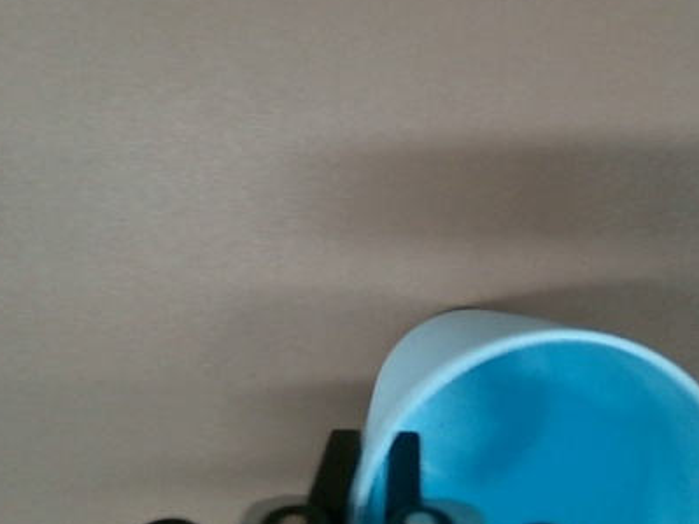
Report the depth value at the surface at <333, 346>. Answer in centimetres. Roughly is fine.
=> I'd estimate 21cm.
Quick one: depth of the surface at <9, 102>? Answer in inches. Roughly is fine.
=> It's about 9in away.
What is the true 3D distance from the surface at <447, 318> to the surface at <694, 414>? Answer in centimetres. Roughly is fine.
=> approx 7cm
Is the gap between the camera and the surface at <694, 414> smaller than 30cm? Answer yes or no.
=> yes
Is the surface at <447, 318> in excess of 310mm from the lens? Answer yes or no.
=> no
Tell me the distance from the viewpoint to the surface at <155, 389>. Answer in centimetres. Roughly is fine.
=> About 22cm.
